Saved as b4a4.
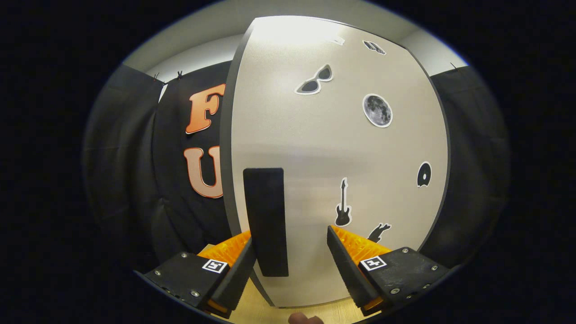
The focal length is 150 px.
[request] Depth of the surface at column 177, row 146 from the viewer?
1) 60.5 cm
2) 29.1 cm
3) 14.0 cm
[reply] 1
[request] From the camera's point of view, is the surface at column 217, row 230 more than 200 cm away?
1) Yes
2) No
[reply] 2
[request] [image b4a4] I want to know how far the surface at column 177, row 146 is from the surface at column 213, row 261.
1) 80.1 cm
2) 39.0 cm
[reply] 1
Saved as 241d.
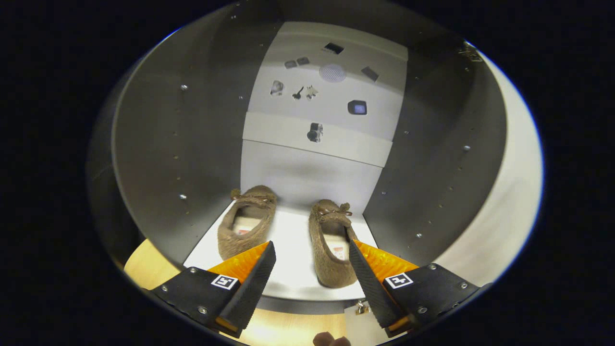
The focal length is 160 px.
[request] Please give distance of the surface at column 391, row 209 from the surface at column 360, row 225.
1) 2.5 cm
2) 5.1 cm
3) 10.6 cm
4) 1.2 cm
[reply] 3
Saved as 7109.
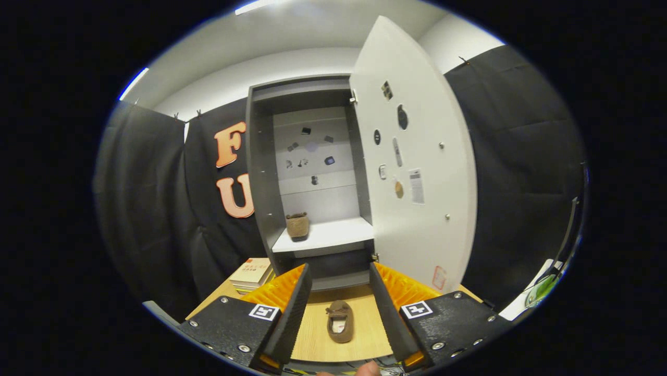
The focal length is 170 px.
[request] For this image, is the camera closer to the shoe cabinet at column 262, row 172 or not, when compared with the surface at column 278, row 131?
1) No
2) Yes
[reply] 2
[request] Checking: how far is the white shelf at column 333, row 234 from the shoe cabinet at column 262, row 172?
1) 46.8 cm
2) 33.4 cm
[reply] 2
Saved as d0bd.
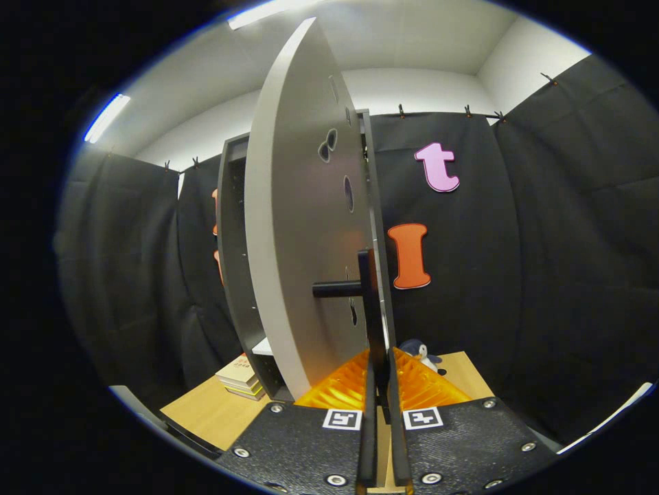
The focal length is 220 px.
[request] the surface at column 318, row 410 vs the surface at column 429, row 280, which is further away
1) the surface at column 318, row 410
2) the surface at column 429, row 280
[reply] 2
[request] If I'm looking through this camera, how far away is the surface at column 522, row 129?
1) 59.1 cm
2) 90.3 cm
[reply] 1
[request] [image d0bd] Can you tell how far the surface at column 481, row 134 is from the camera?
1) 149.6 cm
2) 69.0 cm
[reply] 2
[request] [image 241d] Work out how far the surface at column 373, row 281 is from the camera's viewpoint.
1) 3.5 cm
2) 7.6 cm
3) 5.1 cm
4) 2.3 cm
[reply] 2
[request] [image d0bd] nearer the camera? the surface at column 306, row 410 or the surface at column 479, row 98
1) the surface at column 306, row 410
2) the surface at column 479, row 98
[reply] 1
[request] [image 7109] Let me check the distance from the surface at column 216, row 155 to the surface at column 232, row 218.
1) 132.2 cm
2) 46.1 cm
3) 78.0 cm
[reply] 2
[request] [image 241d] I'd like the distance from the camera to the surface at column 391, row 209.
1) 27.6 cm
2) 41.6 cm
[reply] 1
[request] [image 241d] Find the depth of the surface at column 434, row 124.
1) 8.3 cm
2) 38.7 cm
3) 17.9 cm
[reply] 3
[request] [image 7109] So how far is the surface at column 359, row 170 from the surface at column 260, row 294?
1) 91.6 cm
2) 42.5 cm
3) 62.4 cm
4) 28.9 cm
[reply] 3
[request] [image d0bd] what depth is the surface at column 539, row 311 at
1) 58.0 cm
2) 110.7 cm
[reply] 1
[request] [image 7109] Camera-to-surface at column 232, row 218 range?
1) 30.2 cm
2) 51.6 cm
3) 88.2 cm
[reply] 3
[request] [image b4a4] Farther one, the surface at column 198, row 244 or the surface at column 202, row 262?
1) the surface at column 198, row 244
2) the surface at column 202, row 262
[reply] 1
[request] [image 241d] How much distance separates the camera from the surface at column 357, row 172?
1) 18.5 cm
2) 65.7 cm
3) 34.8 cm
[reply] 3
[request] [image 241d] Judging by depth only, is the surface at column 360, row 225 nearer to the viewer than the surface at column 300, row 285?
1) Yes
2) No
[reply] 2
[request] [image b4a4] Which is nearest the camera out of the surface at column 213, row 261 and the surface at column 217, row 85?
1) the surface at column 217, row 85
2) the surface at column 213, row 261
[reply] 2
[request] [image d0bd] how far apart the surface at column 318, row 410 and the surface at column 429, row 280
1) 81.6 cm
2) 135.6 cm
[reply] 1
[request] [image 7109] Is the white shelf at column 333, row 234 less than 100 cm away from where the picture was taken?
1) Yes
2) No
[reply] 1
